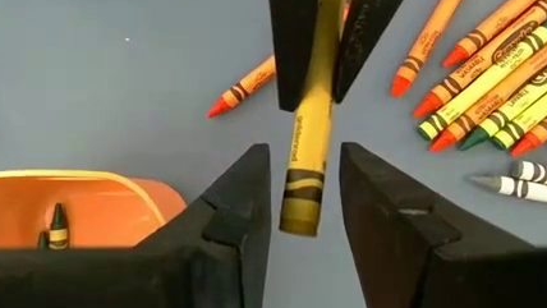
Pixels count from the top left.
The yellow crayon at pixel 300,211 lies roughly 0.025 m from the fingertips.
